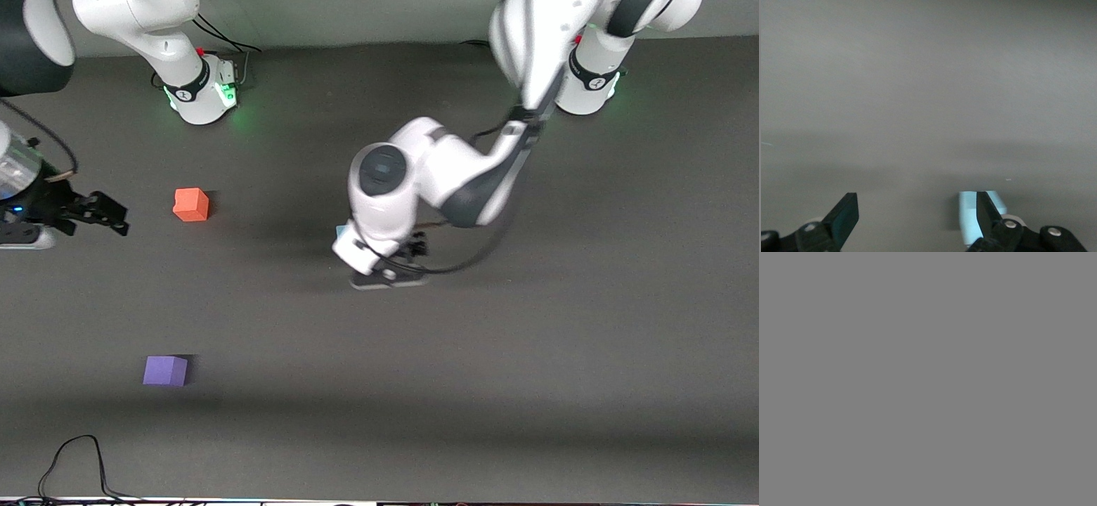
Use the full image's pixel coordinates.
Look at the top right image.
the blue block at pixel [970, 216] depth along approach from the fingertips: 0.158 m.
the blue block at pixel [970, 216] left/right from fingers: Right by 0.075 m.
